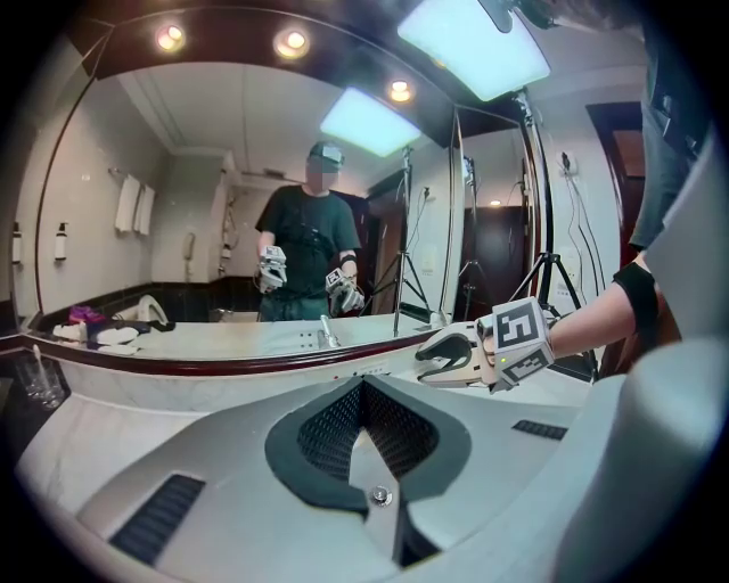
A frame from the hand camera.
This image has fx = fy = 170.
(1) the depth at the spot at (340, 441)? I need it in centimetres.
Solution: 7.5 centimetres.
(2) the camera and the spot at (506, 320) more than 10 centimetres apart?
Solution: Yes.
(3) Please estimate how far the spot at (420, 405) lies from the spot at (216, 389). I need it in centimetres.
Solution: 39.6 centimetres.
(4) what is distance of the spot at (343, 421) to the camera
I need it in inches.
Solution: 3.2 inches.
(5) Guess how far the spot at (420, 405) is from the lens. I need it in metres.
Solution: 0.068 metres.
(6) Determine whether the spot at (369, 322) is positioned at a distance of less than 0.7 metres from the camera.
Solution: No.
